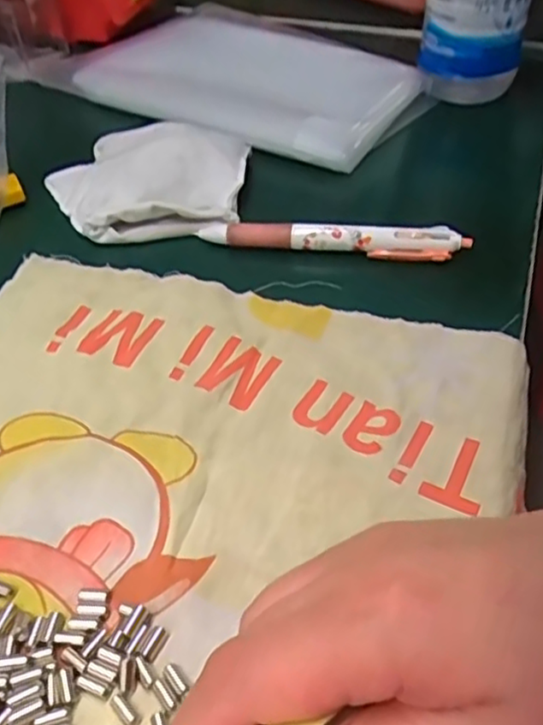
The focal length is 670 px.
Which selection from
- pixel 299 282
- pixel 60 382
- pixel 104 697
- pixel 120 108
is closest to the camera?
pixel 104 697

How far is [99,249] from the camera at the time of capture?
1.200 feet

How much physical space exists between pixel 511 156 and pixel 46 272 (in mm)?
319

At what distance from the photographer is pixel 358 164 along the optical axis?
40.9 cm

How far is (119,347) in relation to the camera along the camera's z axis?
12.37 inches

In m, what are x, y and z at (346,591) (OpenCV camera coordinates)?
(0.018, 0.055, 0.158)

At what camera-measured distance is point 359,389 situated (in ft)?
0.952

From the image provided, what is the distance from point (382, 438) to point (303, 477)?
3.7cm

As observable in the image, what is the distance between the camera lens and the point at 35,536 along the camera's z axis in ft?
0.818

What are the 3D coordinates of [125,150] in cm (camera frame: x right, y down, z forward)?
(-8.8, -12.8, 40.8)

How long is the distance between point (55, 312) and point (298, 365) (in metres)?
0.126

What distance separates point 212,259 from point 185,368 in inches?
3.08

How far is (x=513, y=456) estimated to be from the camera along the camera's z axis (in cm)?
27.0

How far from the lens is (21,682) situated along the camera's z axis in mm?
206

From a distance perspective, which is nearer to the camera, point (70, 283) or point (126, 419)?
point (126, 419)

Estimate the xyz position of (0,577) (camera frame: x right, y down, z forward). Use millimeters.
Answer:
(-96, 76, 237)

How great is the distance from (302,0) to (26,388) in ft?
1.792

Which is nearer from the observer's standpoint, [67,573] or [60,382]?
[67,573]

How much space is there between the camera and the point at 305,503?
0.830ft

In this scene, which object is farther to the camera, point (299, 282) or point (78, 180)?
point (78, 180)

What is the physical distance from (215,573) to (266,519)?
0.028m

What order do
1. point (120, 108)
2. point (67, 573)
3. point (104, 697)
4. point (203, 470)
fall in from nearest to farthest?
point (104, 697) < point (67, 573) < point (203, 470) < point (120, 108)

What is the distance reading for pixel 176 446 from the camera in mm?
273
